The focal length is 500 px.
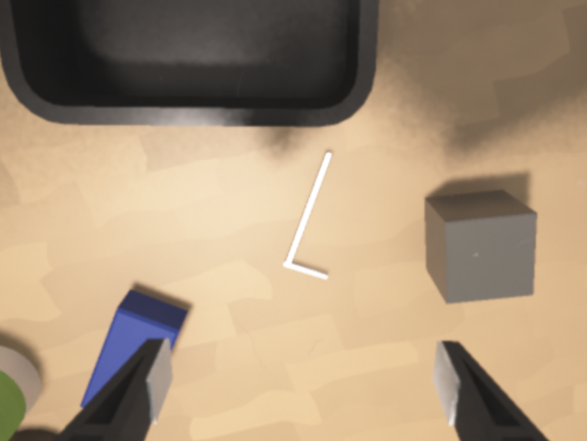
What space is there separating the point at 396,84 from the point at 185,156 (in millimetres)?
96

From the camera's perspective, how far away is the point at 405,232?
23.2 cm

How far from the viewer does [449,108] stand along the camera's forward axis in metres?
0.21

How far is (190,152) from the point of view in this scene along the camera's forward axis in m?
0.22

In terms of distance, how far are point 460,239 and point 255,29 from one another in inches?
4.57

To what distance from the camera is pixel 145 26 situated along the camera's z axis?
0.664 ft

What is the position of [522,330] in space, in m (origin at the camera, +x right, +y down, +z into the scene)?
(0.115, 0.055, 0.248)

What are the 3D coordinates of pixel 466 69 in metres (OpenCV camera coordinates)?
(0.072, -0.063, 0.209)

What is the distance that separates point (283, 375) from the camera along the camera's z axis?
25.7cm

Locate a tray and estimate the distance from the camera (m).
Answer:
(183,6), 0.200 m

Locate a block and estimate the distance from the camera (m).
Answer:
[480, 245], 0.196 m

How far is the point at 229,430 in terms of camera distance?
0.880ft

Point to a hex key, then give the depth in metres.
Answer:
(305,219), 0.227 metres

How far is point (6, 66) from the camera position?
0.544 feet

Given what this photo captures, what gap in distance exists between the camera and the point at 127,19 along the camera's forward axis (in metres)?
0.20
